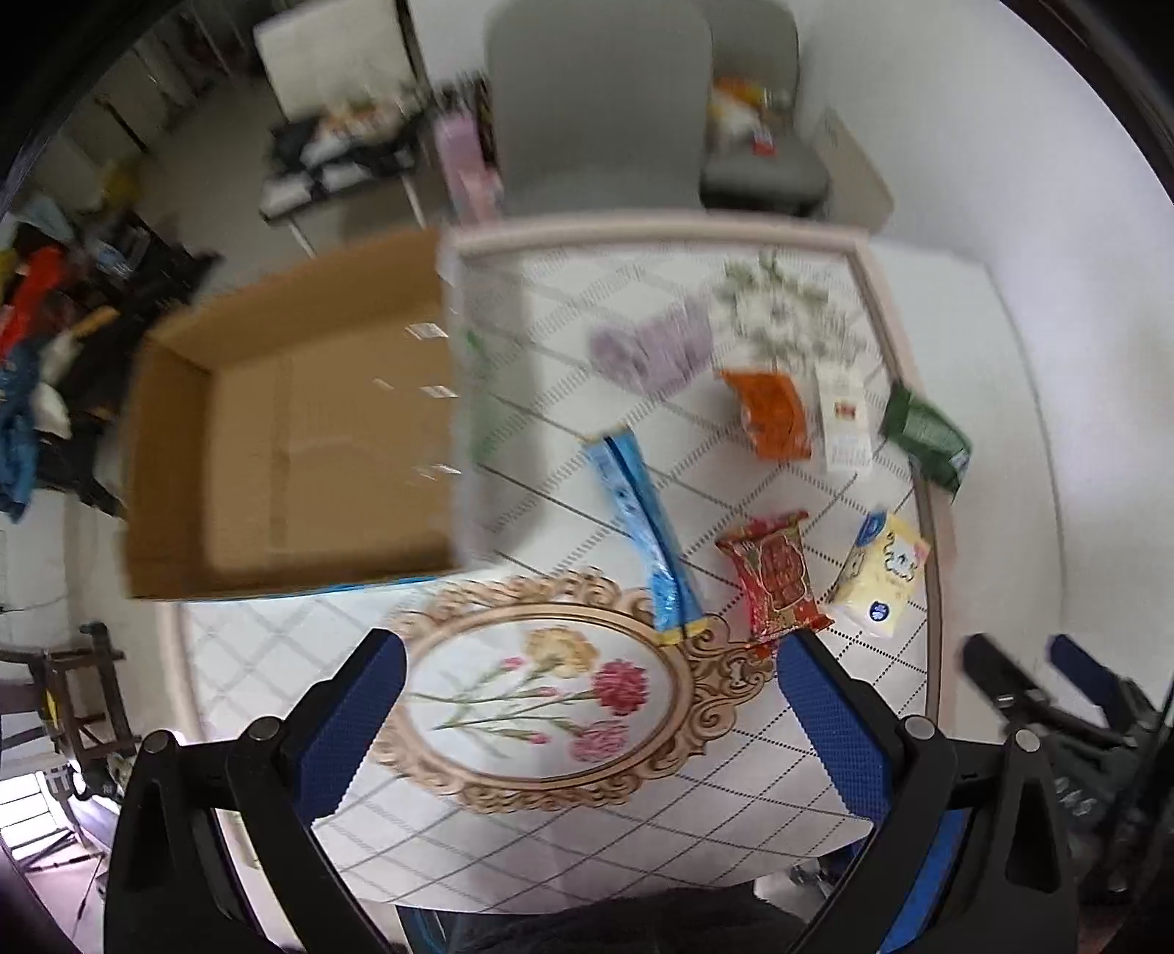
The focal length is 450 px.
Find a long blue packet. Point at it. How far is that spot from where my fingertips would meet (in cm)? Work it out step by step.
Where the fingertips would meet: at (590, 616), depth ≈ 13.1 cm
Long blue packet: at (643, 525), depth ≈ 32.7 cm
Forward = object depth - fingertip depth = 32.7 - 13.1 = 19.6 cm
Right of the fingertips ≈ 3.8 cm
Down from the fingertips ≈ -1.6 cm
Distance = √(forward² + right² + down²) = √(19.6² + 3.8² + (-1.6)²) = 20.0 cm
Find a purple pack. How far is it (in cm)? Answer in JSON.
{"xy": [654, 349], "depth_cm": 33.9}
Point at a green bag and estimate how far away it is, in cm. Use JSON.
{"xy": [925, 434], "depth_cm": 33.6}
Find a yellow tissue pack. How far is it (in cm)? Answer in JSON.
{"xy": [885, 573], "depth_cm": 30.6}
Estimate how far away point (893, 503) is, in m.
0.362
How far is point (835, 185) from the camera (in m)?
0.750
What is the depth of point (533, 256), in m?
0.383
